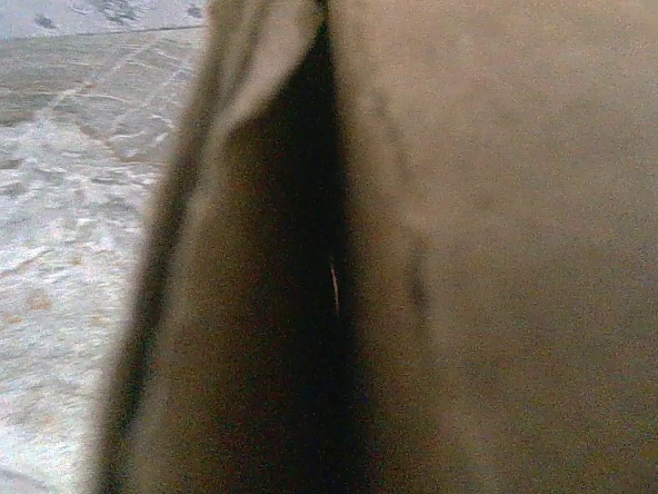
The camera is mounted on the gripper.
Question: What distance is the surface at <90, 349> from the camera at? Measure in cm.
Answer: 27.8

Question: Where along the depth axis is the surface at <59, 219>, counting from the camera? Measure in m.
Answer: 0.305

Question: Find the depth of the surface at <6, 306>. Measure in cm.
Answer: 28.4

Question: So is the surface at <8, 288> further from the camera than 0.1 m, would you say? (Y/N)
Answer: Y.

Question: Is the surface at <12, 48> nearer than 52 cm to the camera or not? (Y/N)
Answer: Y.

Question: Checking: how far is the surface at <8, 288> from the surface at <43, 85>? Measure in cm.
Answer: 16.3

